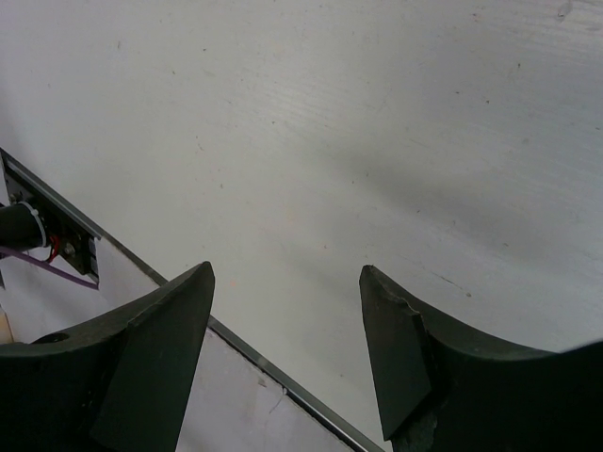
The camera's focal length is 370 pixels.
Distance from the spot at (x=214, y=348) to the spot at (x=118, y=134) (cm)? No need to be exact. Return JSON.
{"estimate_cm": 22}

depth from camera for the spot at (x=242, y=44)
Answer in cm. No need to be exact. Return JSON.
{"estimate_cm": 23}

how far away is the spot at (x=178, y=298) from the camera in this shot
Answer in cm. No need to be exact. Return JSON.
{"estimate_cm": 11}

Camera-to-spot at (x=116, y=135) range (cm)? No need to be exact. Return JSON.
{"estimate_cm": 34}

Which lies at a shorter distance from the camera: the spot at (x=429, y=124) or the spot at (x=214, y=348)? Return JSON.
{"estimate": "spot at (x=429, y=124)"}

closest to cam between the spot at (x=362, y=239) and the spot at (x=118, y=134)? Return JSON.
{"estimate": "spot at (x=362, y=239)"}

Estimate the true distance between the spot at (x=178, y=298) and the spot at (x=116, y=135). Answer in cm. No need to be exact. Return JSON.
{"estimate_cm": 29}

